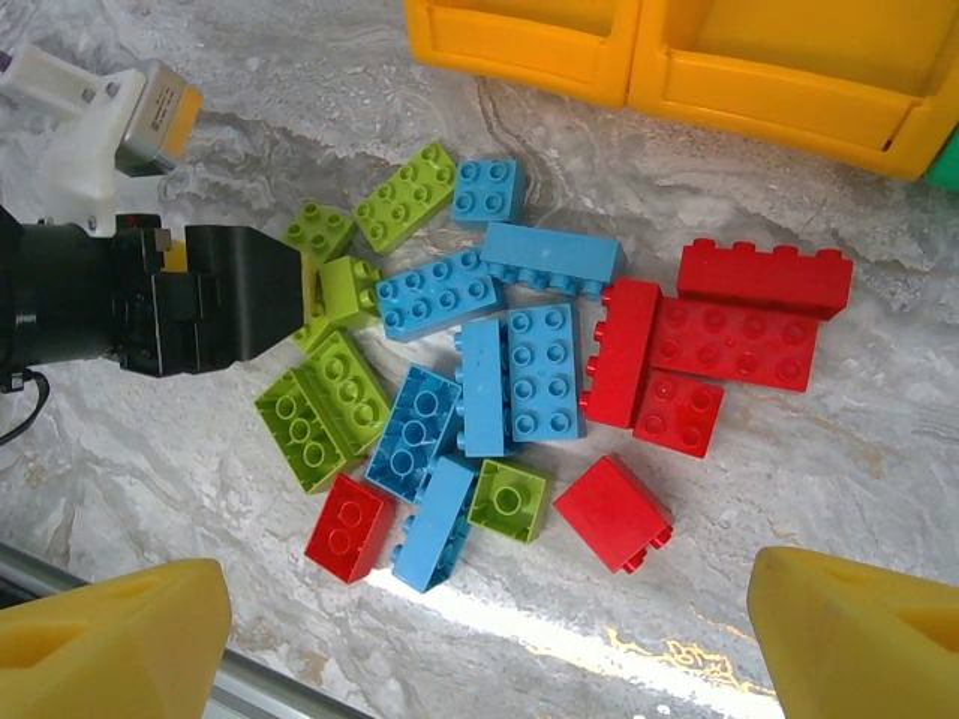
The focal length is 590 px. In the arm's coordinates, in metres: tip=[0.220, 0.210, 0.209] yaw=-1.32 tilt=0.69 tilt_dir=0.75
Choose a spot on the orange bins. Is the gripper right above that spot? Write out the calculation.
Orange bins: at (675, 53)
Going straight down, the gripper lands at: (632, 498)
Offset right in the image ≈ 0.032 m
Offset up in the image ≈ 0.181 m
Image right, in the arm's axes = (cos(yaw), sin(yaw)) = (cos(-1.32), sin(-1.32)) = (0.248, -0.969)
Image up, in the arm's axes = (-sin(yaw), cos(yaw)) = (0.969, 0.248)
Move = offset right * image right + offset up * image up = 0.032 * (0.248, -0.969) + 0.181 * (0.969, 0.248) = (0.183, 0.014) m
Target = tip + move = (0.220, 0.210) + (0.183, 0.014) = (0.403, 0.224) m
Length of the move = sqrt(0.183^2 + 0.014^2) = 0.184 m
Lined up (within 0.02 m)? 0.184 >= 0.02, so no
